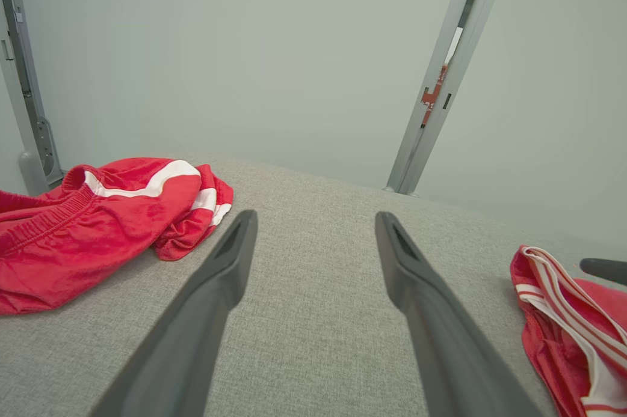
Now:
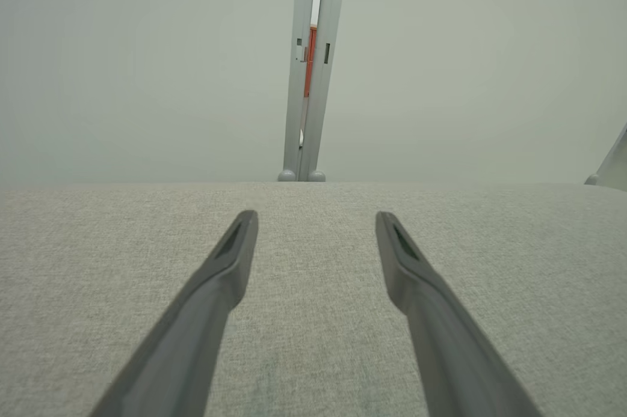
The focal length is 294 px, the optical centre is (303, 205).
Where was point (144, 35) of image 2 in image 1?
[313, 69]
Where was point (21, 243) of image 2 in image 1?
[260, 190]
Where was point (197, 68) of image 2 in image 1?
[342, 97]
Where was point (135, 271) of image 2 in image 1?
[324, 218]
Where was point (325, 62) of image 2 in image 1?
[444, 107]
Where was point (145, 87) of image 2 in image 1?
[303, 105]
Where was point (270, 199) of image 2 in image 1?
[393, 201]
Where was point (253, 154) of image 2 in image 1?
[365, 168]
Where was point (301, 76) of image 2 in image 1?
[421, 115]
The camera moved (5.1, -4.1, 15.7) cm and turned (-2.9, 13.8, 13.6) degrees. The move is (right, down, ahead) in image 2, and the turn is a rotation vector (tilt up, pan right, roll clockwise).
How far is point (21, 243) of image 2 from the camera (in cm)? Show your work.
In image 1: (260, 190)
Lens distortion: too large to triangulate
Depth ≈ 20.1 cm
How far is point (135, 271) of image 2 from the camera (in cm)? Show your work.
In image 1: (324, 218)
Lens distortion: small
Corrected for the turn = (324, 218) rotated by (2.9, -13.8, -13.6) degrees = (254, 206)
Disparity in x = 254 − 135 = 119 px
Pixels from centre = 254 − 303 = -49 px
Depth = (focal length × move right − pixels from centre × move ahead) ÷ disparity = (294 × 5.1 − (-49) × 15.7) ÷ 119 = (1499.4 − (-769.3)) ÷ 119 = 2268.7 ÷ 119 = 19.1 cm
